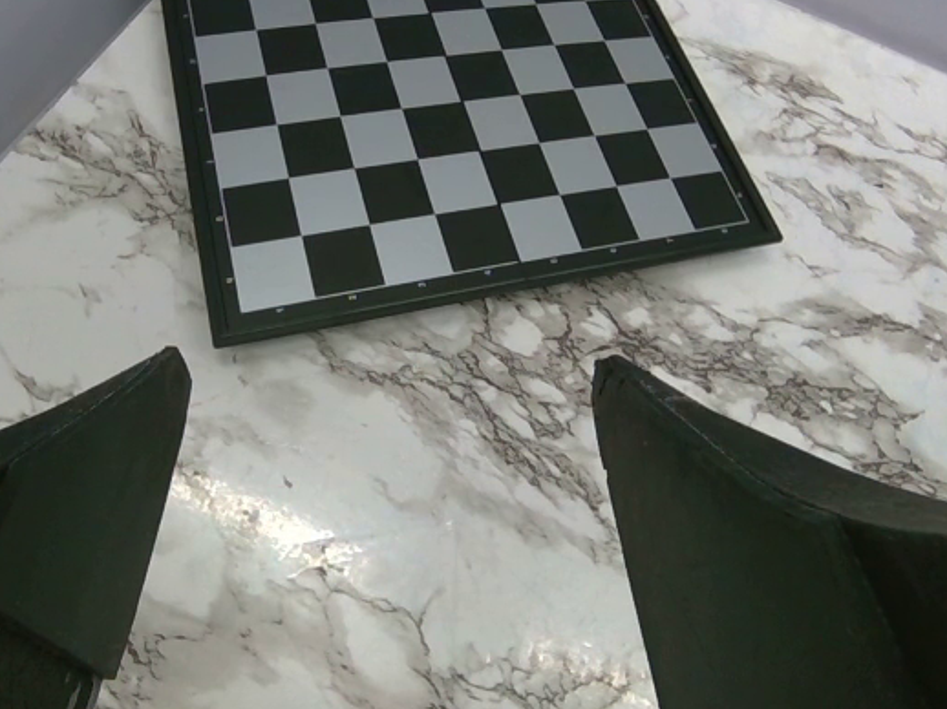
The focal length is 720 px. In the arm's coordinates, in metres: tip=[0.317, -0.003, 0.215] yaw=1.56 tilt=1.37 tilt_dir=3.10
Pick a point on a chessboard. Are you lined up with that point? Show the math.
Chessboard: at (443, 103)
Spot straight below the gripper: (334, 534)
Gap right in the picture ≈ 0.047 m
Gap up in the picture ≈ 0.236 m
Picture right, in the arm's axes = (cos(yaw), sin(yaw)) = (cos(1.56), sin(1.56)) = (0.011, 1.000)
Picture up, in the arm's axes = (-sin(yaw), cos(yaw)) = (-1.000, 0.011)
Move = gap right × picture right + gap up × picture up = 0.047 × (0.011, 1.000) + 0.236 × (-1.000, 0.011) = (-0.235, 0.050) m
Target = tip + move = (0.317, -0.003) + (-0.235, 0.050) = (0.082, 0.047) m
Length of the move = √((-0.235)² + 0.050²) = 0.240 m
Lined up (within 0.02 m)? 0.240 ≥ 0.02, so no
